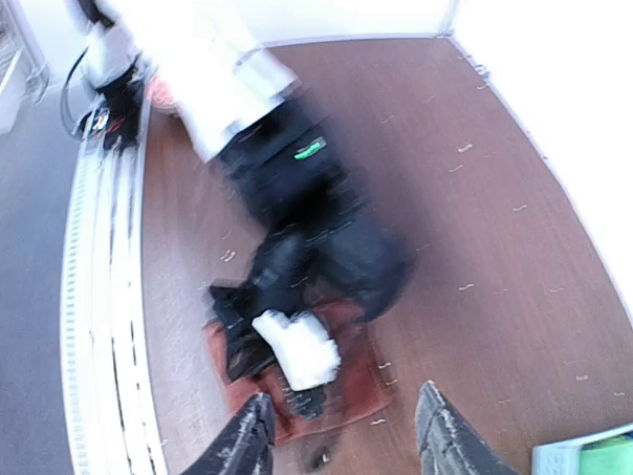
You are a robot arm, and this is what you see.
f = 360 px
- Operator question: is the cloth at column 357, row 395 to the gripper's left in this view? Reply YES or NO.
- NO
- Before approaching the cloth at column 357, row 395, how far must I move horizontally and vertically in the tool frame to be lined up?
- right by 0.017 meters, then down by 0.233 meters
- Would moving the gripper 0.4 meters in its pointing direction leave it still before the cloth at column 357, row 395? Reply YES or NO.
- NO
